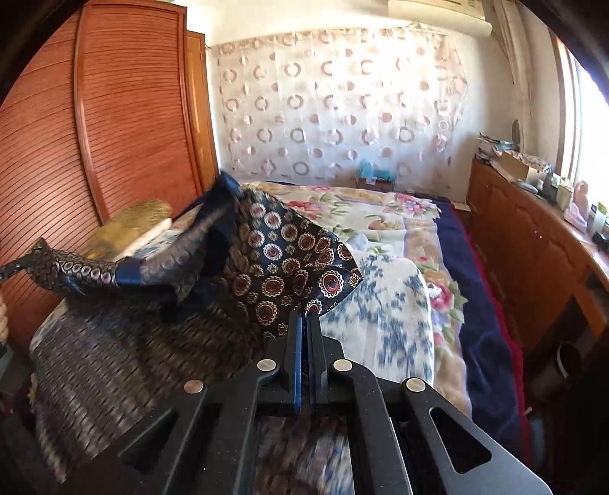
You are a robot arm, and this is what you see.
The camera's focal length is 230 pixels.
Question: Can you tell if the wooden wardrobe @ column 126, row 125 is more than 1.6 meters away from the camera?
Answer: no

